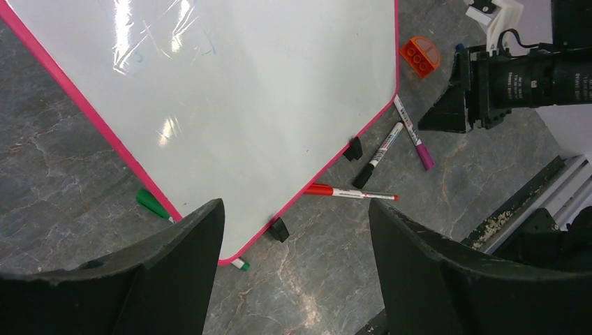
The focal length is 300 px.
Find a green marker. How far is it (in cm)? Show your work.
Position in the image: (142, 200)
Edge pixels: (138, 192), (164, 218)
Size in the image = √((164 − 138)² + (218 − 192)²) = 37 px
Physical size ≈ 3.8 cm
Depth = focal length × physical size ÷ size in the image = 300 × 3.8 ÷ 37 = 30.8 cm
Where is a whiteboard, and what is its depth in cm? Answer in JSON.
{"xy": [229, 90], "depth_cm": 24.3}
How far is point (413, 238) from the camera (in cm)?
9.4
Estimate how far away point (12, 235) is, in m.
0.275
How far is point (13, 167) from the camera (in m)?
0.290
